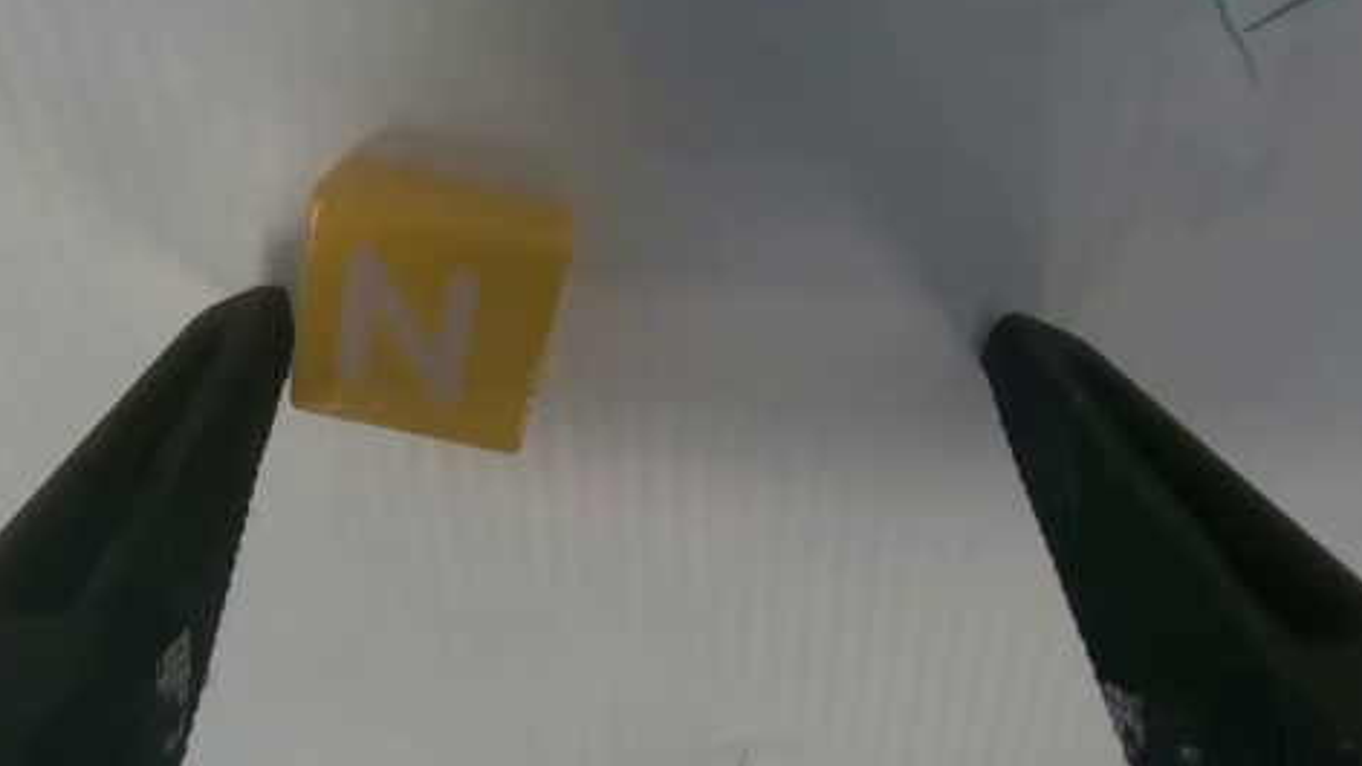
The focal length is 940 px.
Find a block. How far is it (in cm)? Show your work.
Position in the image: (440, 252)
Endpoints: (397, 429), (453, 178)
Apparent span = sqrt((453 - 397)^2 + (429 - 178)^2) = 257 px
Physical span: about 3.1 cm
Depth = focal length * physical span / apparent span = 940 * 3.1 / 257 = 11.3 cm
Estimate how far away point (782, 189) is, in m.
0.116
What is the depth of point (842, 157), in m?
0.114
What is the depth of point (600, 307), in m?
0.125
